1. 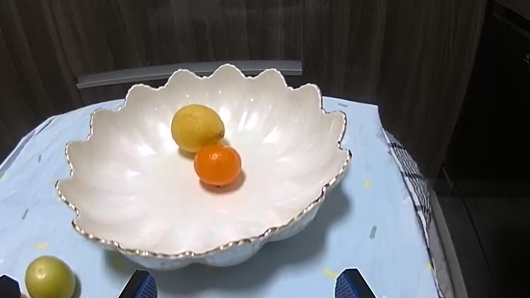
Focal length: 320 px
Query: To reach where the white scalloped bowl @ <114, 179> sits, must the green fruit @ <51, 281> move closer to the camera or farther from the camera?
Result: farther
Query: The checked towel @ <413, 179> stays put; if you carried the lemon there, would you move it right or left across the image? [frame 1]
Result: right
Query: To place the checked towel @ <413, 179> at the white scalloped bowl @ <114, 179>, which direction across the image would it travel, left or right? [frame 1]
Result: left
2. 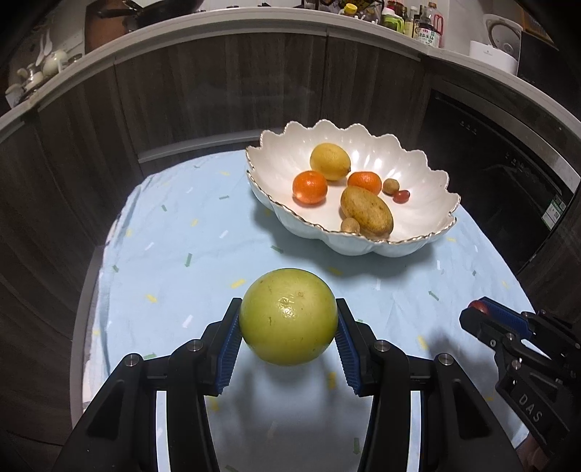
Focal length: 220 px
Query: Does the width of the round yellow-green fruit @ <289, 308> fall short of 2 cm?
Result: No.
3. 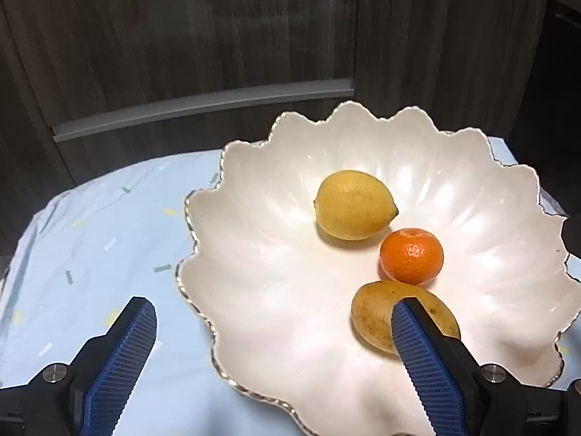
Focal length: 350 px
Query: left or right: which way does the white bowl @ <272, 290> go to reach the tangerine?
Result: right
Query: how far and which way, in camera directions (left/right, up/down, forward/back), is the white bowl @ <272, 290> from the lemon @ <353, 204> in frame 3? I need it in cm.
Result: 5.8 to the left / 6.3 down / 0.6 forward
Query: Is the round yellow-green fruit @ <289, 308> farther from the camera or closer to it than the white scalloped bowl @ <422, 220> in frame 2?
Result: closer
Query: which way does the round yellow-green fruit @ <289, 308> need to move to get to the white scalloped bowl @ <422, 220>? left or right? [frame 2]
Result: right
